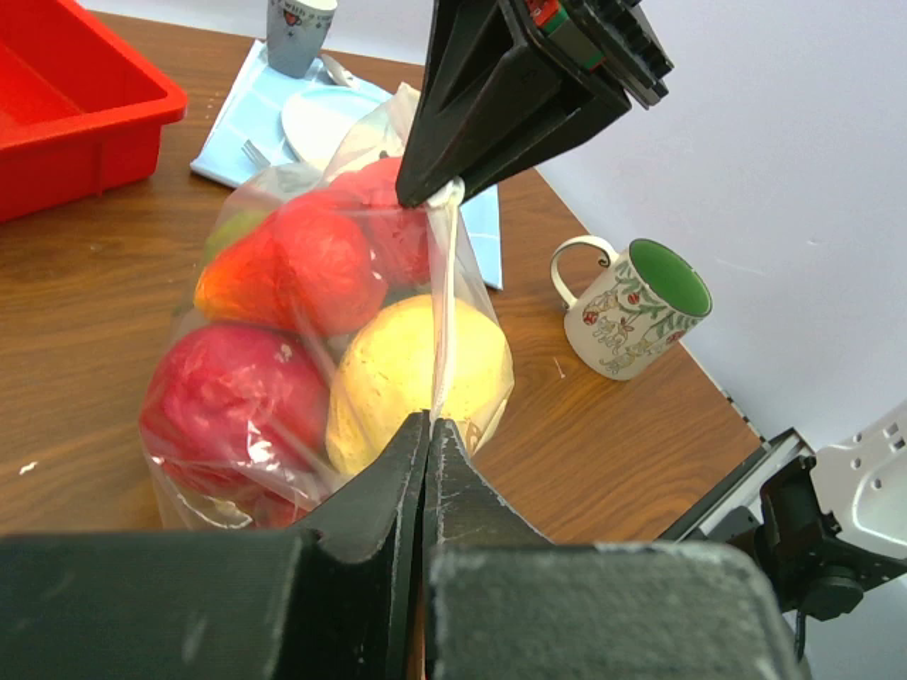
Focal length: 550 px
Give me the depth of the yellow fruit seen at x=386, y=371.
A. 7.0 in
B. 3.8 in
A.
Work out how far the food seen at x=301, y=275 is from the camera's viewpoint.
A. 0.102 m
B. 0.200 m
B.
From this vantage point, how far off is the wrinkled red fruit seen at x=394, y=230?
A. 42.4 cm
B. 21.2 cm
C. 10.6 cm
B.
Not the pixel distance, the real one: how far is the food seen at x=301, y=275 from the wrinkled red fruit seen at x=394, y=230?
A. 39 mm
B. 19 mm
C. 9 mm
A.
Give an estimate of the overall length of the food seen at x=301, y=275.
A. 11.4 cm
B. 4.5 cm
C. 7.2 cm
C.
